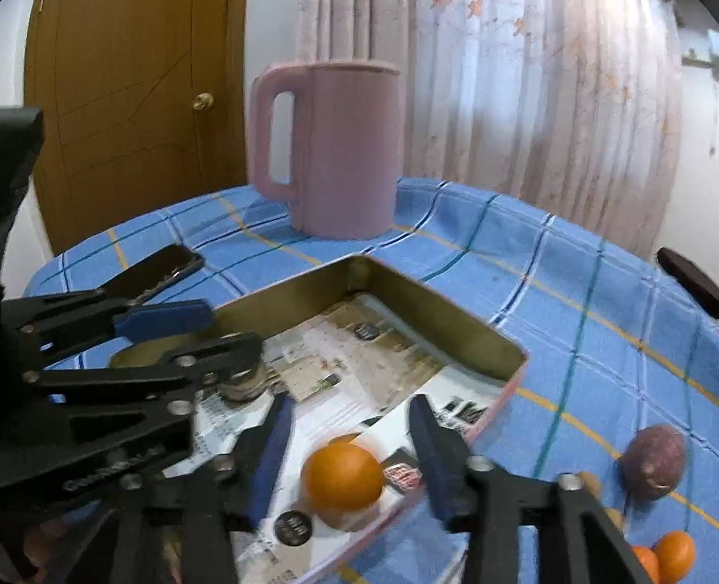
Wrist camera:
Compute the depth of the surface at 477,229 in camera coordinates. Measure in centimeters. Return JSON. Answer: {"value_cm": 36.8}
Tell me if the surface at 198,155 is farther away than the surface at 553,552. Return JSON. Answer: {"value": true}
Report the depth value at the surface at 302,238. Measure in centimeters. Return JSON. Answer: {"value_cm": 36.9}
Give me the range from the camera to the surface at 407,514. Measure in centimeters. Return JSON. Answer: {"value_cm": 12.4}
